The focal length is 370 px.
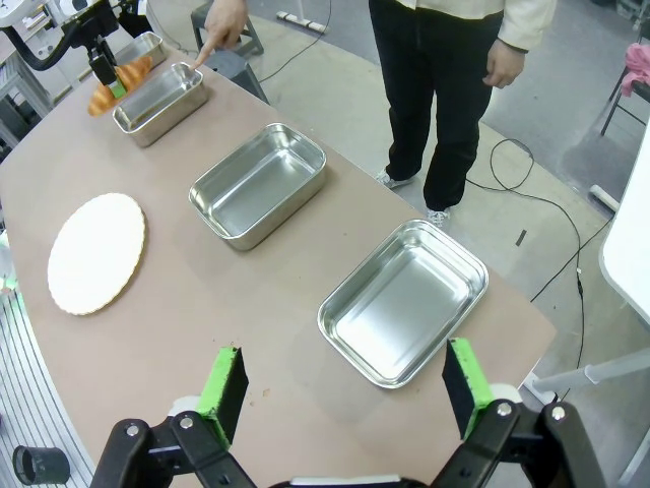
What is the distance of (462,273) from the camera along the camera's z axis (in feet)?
1.424

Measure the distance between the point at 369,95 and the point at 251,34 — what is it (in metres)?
0.869

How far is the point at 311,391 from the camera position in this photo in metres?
0.418

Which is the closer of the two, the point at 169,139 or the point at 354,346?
the point at 354,346

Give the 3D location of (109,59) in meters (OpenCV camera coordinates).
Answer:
(-0.360, -0.319, 0.475)

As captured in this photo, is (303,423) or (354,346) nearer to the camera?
(303,423)

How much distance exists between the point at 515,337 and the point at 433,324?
0.364ft

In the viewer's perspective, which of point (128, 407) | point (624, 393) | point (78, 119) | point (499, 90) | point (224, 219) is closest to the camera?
point (128, 407)

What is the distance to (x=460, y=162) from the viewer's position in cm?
114.6

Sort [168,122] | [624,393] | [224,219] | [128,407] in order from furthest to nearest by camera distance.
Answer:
[624,393] → [168,122] → [224,219] → [128,407]

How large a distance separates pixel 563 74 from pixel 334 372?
2.446m

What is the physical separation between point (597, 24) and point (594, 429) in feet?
10.344

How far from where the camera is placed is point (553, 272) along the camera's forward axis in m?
1.327

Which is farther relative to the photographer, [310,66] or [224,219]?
[310,66]

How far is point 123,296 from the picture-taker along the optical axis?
0.503 meters

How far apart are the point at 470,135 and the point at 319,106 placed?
1.093 meters

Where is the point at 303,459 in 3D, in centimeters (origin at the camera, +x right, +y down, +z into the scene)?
(-2.6, 24.4, 38.3)

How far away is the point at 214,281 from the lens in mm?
496

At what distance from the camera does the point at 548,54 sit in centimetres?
192.4

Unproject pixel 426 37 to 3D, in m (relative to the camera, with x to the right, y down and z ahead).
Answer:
(0.226, -0.482, 0.708)

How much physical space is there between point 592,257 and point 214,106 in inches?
62.06

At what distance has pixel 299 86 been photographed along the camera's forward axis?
6.537 feet

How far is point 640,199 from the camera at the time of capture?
46.5 centimetres
